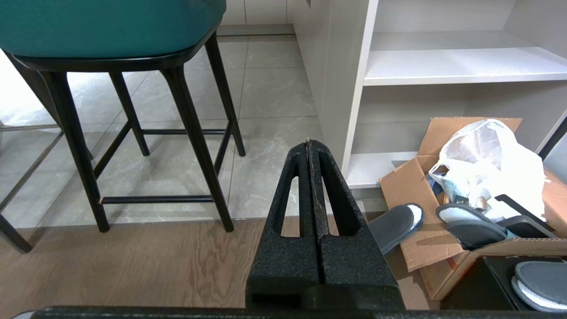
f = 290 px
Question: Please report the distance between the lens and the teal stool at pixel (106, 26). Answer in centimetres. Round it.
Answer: About 48 cm.

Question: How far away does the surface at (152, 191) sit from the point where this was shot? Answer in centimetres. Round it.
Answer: About 102 cm.

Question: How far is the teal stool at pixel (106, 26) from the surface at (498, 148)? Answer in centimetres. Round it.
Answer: About 84 cm.

